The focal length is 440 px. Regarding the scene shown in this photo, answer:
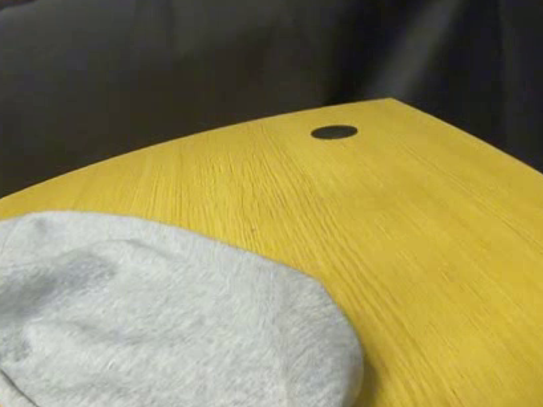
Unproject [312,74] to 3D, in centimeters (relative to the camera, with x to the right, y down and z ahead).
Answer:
(5.9, -23.9, 66.2)

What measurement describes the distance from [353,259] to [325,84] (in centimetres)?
48.0

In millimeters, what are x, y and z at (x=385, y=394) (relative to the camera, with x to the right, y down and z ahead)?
(52, 98, 172)

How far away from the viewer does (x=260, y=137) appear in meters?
0.57

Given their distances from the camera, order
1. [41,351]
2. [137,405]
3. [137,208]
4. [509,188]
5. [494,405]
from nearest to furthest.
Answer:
1. [494,405]
2. [137,405]
3. [41,351]
4. [509,188]
5. [137,208]

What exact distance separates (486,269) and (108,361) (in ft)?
0.77

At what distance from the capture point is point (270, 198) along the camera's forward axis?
381 millimetres

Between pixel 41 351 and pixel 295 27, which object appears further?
pixel 295 27

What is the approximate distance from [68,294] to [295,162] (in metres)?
0.28

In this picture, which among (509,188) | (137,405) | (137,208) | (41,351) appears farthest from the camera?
(137,208)

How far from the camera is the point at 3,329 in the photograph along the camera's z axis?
244mm

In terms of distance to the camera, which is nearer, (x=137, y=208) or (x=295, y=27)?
(x=137, y=208)

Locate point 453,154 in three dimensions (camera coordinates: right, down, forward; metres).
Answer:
(0.192, -0.068, 0.433)

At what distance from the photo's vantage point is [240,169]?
0.47 m

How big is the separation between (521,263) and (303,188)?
0.20m

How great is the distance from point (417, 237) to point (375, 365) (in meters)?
0.13

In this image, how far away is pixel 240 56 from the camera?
0.62 meters

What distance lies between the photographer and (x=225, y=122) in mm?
670

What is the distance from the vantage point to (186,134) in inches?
26.17

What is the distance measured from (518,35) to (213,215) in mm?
651

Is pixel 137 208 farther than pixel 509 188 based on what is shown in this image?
Yes

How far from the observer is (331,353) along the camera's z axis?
16.8 centimetres

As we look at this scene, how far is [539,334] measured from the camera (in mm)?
185
